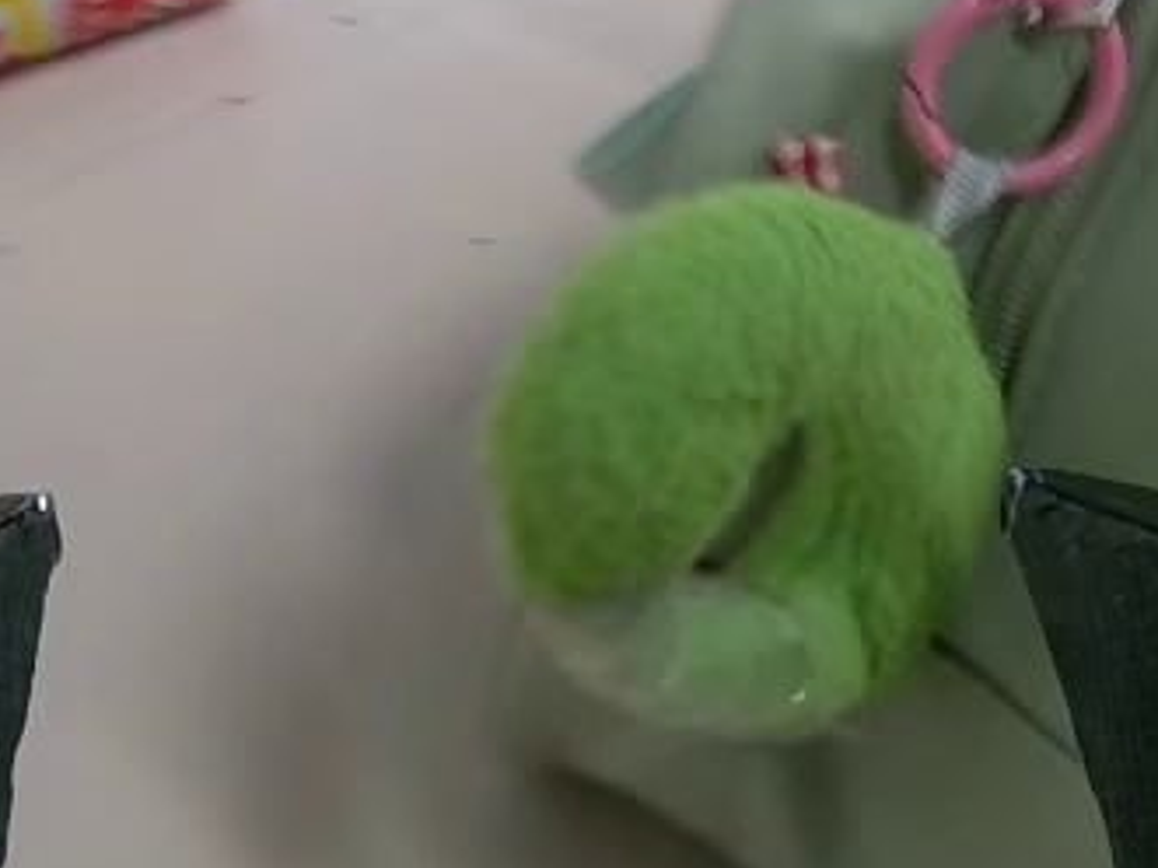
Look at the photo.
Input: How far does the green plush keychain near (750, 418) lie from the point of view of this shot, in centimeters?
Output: ~13.1 cm
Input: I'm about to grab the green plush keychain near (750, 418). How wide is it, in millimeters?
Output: ~51 mm
